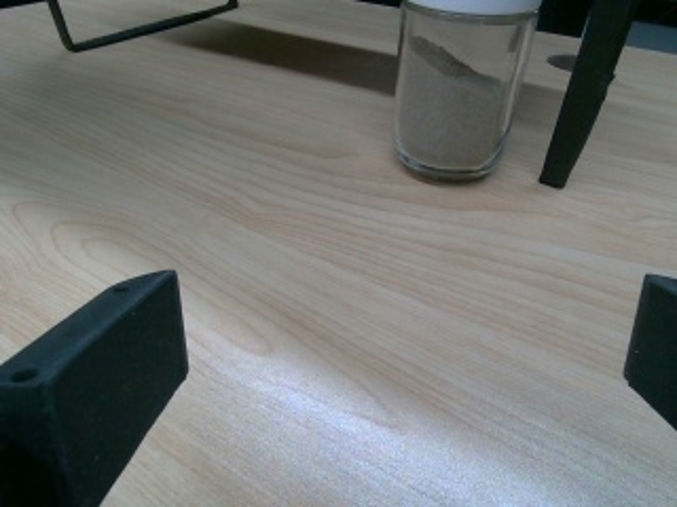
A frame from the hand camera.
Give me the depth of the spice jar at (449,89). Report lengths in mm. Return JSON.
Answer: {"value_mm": 217}
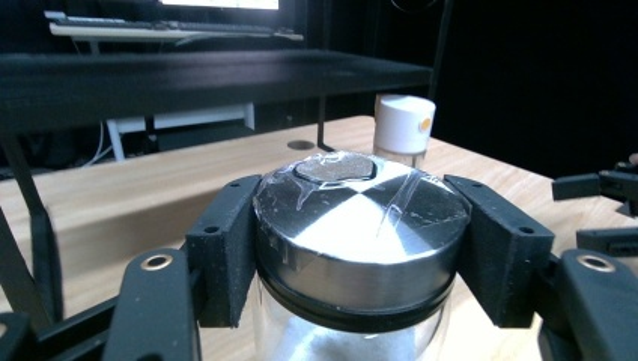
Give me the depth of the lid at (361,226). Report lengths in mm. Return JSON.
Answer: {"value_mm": 79}
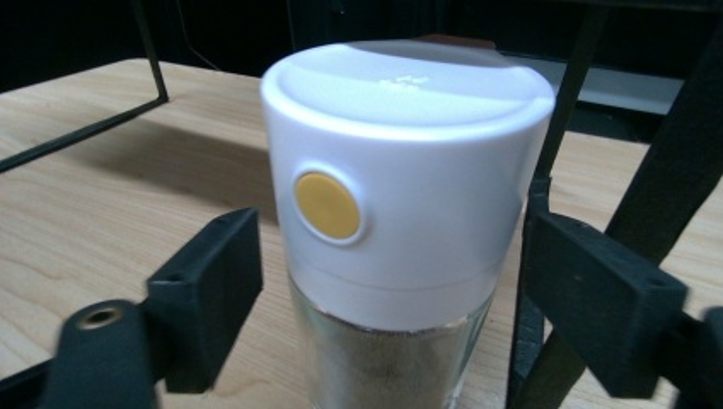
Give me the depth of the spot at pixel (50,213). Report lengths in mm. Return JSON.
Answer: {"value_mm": 227}
